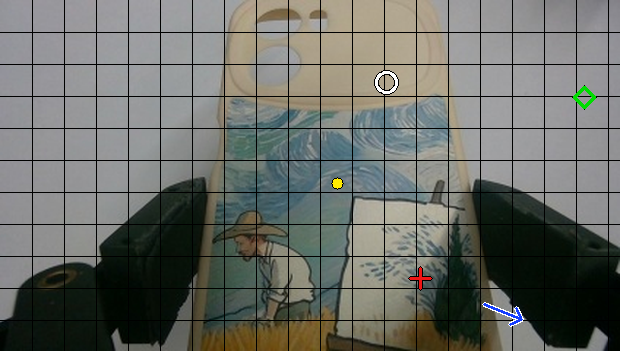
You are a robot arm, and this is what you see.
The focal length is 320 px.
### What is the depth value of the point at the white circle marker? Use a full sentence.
The depth at the point at the white circle marker is 9.9cm.

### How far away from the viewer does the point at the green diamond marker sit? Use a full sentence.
The z-distance from the camera to the point at the green diamond marker is 21.6cm.

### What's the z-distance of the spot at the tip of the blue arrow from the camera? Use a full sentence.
The distance between the lens and the spot at the tip of the blue arrow is 16.1cm.

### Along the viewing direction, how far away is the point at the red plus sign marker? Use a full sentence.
The estimated depth of the point at the red plus sign marker from the camera is 7.7cm.

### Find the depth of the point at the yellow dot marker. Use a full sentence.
The picture puts the point at the yellow dot marker at a depth of 8.6cm.

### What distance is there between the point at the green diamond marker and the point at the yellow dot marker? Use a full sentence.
The distance of the point at the green diamond marker from the point at the yellow dot marker is about 23.0cm.

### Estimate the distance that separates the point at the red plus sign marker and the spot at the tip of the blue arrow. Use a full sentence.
The point at the red plus sign marker and the spot at the tip of the blue arrow are 12.6cm apart.

